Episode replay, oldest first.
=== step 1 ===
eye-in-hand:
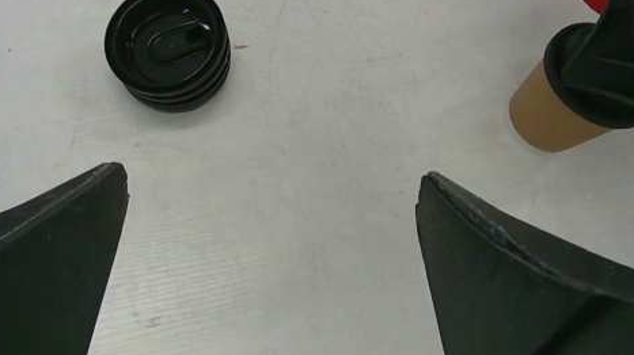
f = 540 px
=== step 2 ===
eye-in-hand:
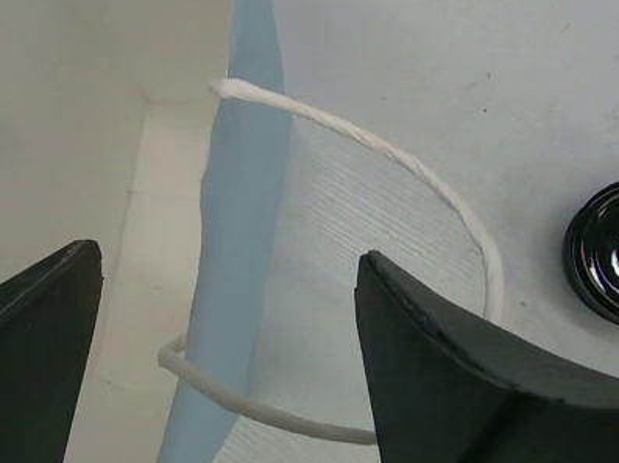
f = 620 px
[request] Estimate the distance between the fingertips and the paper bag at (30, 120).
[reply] Approx. 21.9 centimeters
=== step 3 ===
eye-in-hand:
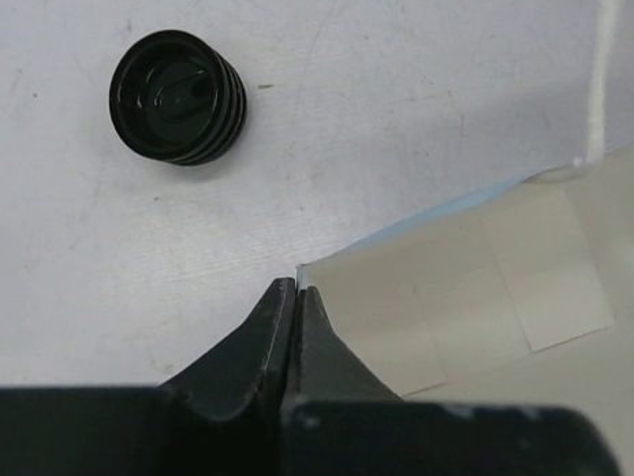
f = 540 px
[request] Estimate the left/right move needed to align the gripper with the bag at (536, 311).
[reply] Right by 16.7 centimeters
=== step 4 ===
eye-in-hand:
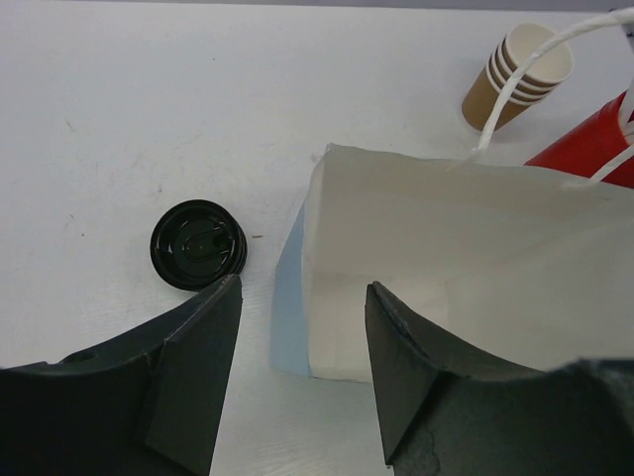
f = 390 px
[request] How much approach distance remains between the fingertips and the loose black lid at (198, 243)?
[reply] Approx. 16.4 centimeters
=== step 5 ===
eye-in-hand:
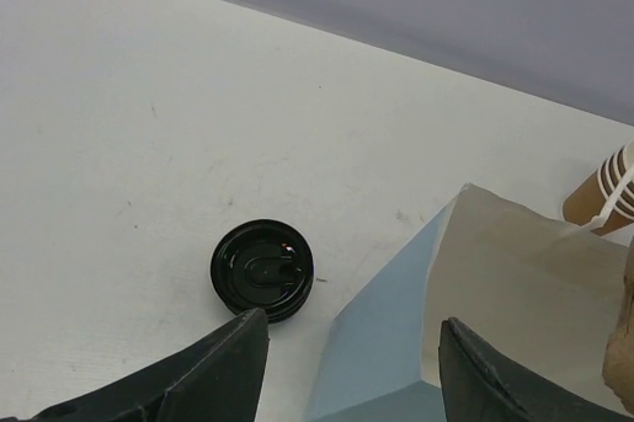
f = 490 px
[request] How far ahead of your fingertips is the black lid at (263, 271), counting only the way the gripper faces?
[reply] Approx. 19.4 centimeters
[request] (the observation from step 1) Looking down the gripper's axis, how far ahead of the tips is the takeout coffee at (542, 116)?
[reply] Approx. 19.4 centimeters
